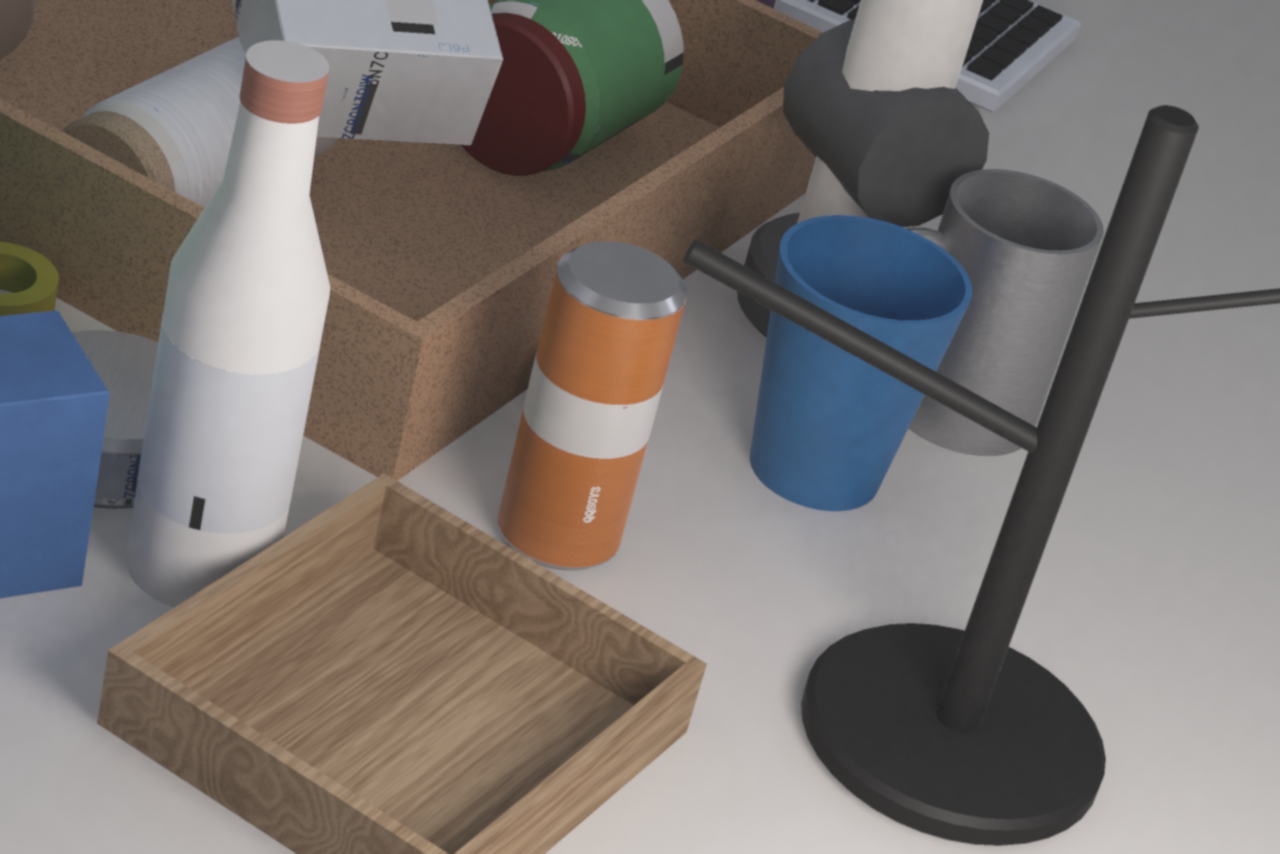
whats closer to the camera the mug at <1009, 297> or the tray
Checking the mug at <1009, 297> against the tray, the one with less depth is the tray.

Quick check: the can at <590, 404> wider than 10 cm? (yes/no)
No

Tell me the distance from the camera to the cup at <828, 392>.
Looking through the camera, the cup at <828, 392> is about 130 cm away.

